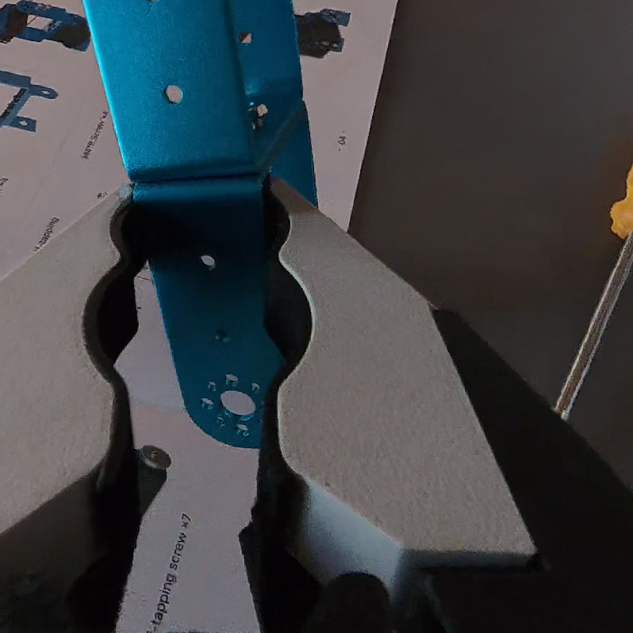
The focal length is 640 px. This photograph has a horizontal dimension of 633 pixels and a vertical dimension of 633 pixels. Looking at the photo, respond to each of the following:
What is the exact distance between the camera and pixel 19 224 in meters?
0.191

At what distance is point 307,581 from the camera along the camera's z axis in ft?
0.547

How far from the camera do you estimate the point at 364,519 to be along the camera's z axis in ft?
0.232

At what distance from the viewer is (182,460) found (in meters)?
0.170

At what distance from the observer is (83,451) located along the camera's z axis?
7.2 cm
